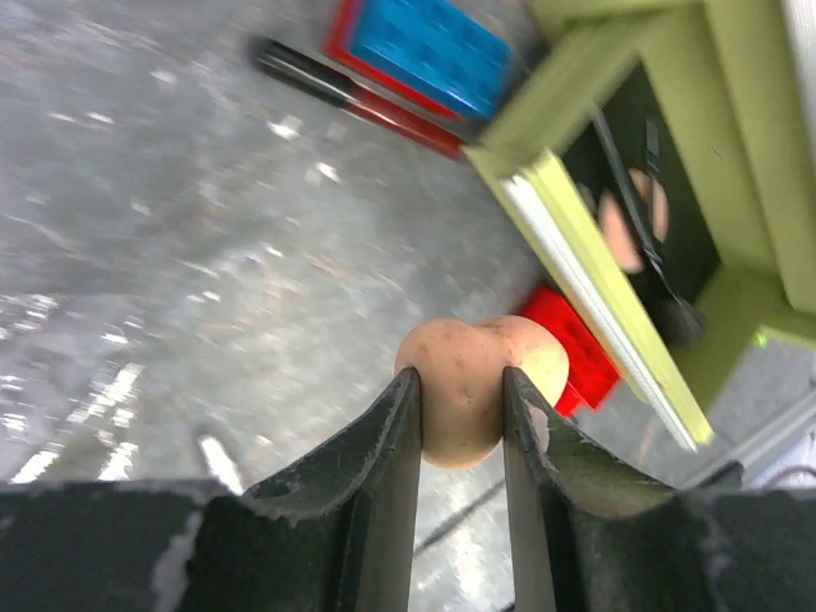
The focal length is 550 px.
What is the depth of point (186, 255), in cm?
21.8
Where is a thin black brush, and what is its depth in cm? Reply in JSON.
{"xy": [678, 321], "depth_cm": 35.0}
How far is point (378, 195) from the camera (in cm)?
26.1
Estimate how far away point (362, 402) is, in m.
0.286
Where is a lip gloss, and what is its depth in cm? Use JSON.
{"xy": [284, 63], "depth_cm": 21.1}
